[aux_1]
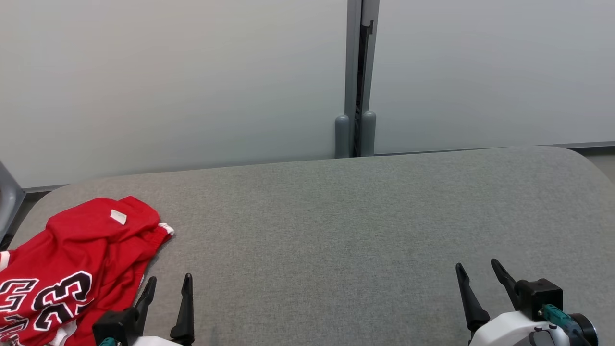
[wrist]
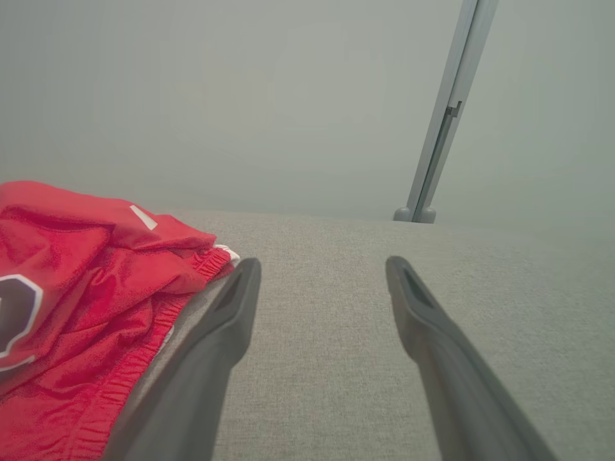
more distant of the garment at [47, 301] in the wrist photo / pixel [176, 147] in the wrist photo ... pixel [176, 147] in the wrist photo
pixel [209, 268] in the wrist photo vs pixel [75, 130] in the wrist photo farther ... pixel [75, 130] in the wrist photo
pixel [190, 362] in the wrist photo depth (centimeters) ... 6.9
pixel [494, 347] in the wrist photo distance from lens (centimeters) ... 24.0
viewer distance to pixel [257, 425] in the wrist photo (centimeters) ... 18.1
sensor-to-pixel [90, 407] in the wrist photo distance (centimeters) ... 16.7
